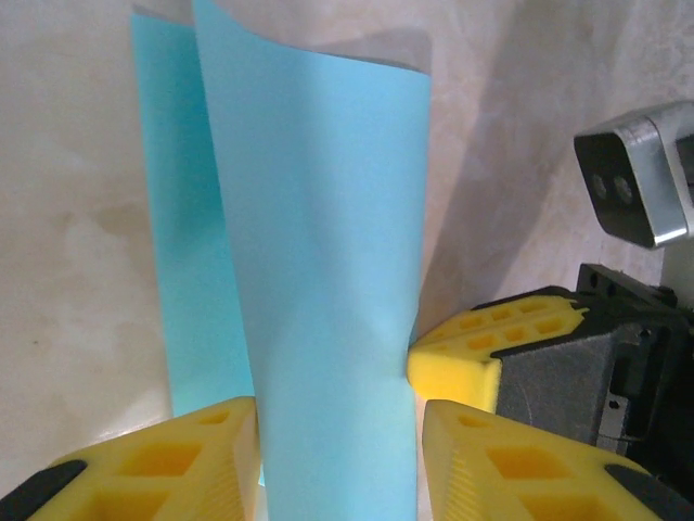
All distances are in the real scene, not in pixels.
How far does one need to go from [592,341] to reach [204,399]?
0.114 m

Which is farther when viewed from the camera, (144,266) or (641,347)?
(641,347)

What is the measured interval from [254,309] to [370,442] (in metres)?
0.076

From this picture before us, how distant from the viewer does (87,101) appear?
8.5cm

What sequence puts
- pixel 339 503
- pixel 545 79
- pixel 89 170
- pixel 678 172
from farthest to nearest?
1. pixel 545 79
2. pixel 339 503
3. pixel 678 172
4. pixel 89 170

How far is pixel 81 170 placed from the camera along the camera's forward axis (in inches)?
3.38

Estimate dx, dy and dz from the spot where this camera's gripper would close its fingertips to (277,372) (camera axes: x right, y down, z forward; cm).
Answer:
(-1.9, -0.2, 3.1)

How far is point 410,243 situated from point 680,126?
0.284 feet

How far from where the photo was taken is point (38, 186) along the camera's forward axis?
8.1 centimetres

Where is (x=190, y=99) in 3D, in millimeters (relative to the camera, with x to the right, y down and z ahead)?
(-35, -38, 98)

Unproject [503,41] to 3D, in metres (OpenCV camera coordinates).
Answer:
(0.071, -0.096, 0.183)

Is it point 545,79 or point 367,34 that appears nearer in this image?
point 367,34

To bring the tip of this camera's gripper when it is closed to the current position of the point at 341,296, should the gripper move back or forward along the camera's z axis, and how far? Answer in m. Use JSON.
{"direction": "forward", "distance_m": 0.044}

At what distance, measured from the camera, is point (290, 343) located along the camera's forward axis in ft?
0.417

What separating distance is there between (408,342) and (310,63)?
0.104 meters

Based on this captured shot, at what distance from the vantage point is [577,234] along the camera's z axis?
27.2 cm

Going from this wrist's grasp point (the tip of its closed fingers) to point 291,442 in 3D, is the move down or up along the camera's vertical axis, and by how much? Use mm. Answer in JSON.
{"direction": "down", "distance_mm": 21}

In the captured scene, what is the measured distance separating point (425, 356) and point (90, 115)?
126 millimetres

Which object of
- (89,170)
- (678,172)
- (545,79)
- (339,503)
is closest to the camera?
(89,170)

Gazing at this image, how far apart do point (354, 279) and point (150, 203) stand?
68mm

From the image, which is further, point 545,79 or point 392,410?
point 545,79

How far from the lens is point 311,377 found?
0.135 metres

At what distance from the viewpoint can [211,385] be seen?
0.112 m

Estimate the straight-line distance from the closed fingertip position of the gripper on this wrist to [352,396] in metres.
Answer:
0.056

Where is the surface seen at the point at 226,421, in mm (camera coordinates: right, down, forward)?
(-21, 29, 79)

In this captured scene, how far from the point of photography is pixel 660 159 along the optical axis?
0.407 ft

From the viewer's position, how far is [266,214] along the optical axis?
115mm
